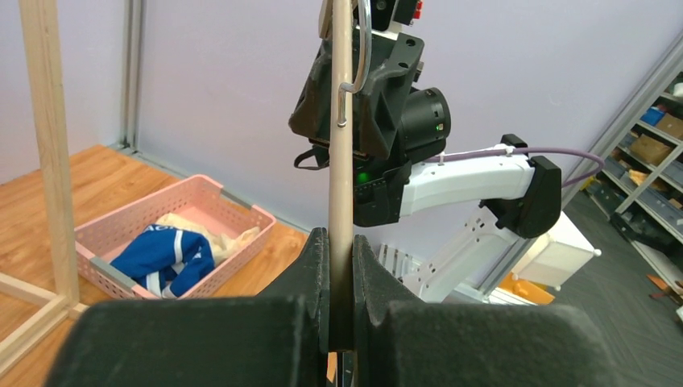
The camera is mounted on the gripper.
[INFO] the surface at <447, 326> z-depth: 3.3 cm
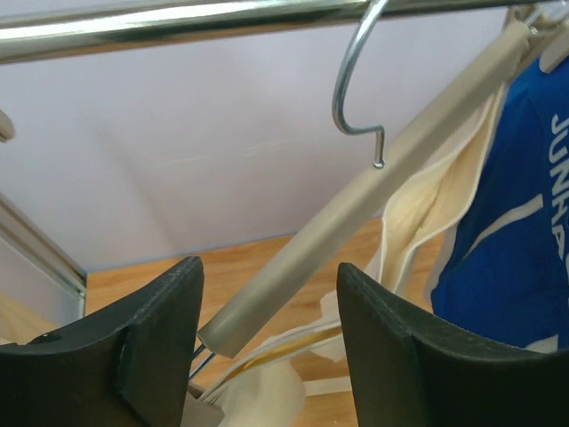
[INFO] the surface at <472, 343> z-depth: 7.3 cm
